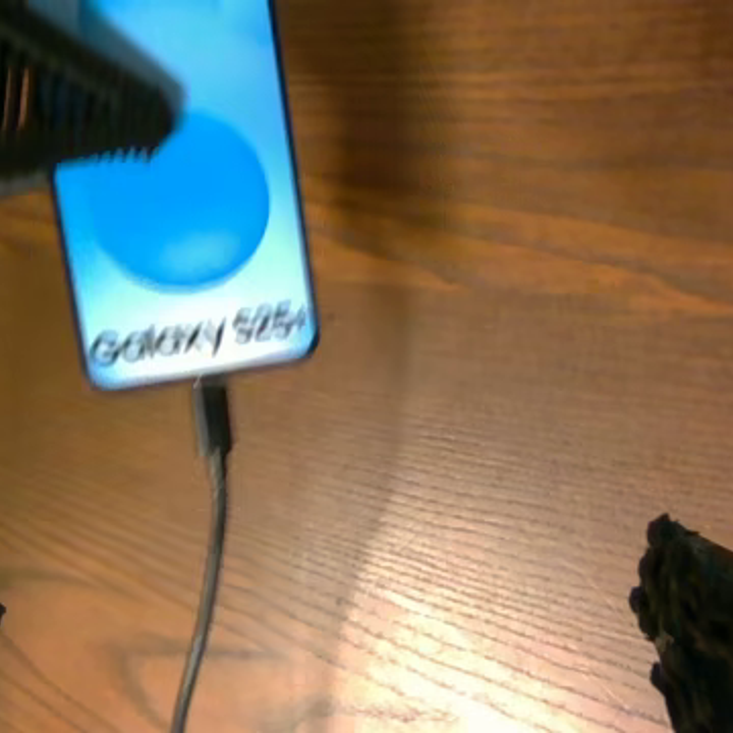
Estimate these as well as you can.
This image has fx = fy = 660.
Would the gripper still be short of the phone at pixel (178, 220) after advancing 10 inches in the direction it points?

No.

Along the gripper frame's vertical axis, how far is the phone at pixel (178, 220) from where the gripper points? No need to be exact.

1 inch up.

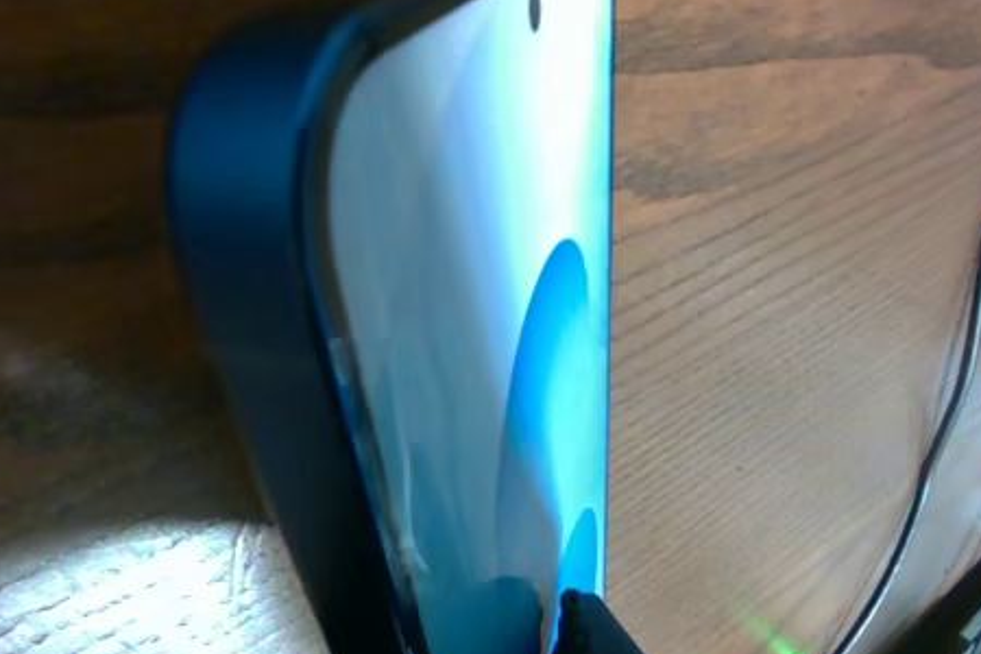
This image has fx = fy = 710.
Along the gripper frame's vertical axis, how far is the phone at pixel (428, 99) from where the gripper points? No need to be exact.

3 inches up.

